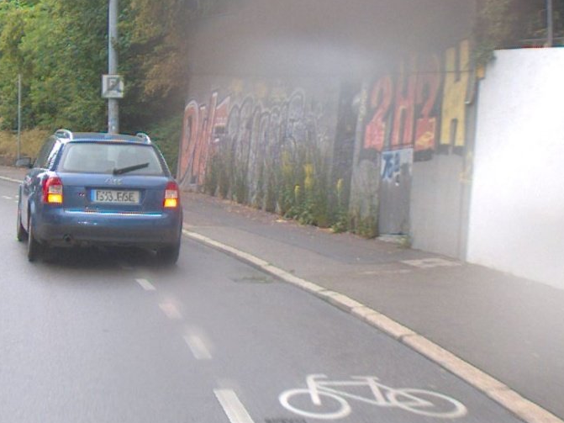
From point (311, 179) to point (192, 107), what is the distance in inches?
391

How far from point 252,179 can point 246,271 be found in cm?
1025

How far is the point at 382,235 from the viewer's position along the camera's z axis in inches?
726

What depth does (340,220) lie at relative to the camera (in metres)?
20.5

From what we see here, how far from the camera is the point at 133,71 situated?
3566 centimetres

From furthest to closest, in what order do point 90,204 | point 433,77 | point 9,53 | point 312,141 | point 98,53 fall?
point 9,53, point 98,53, point 312,141, point 433,77, point 90,204

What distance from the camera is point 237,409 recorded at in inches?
293

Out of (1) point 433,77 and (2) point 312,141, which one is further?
(2) point 312,141

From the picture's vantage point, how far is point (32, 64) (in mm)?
48204

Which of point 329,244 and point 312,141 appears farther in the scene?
point 312,141

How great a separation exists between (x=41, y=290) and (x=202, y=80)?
17.7m

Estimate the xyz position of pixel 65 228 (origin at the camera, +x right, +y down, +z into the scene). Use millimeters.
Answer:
(-2274, 168, 14171)

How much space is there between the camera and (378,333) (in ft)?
34.0

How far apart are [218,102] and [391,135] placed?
10600mm

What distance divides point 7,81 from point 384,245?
35.3 m

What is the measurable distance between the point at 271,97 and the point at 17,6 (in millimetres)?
31162

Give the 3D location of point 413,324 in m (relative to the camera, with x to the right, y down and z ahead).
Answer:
(1.02, 0.84, 10.77)

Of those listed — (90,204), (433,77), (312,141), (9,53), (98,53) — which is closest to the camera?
(90,204)

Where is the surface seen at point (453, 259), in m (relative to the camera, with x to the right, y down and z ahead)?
(1.93, 0.51, 15.57)

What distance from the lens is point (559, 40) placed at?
594 inches

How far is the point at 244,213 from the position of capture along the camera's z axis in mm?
23913

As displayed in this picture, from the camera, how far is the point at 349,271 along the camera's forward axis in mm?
14630

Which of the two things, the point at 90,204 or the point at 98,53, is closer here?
the point at 90,204
